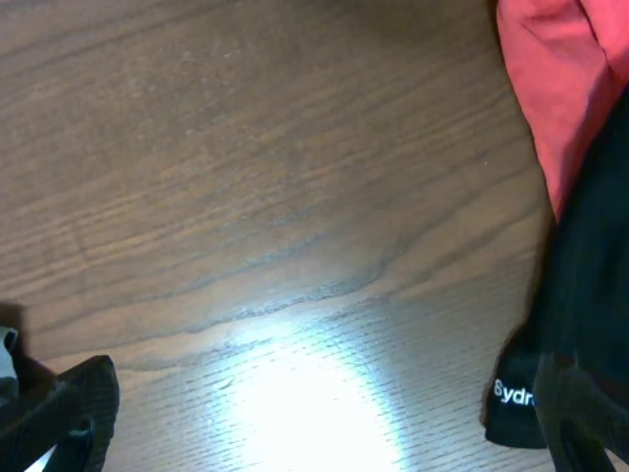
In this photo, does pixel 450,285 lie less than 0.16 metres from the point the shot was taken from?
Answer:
no
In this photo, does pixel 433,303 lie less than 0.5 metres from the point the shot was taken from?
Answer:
yes
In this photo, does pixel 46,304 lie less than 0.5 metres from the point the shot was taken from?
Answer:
yes
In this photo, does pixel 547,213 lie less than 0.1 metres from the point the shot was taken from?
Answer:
no
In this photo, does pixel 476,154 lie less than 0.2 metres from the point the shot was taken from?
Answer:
no
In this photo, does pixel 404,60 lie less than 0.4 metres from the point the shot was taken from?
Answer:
yes
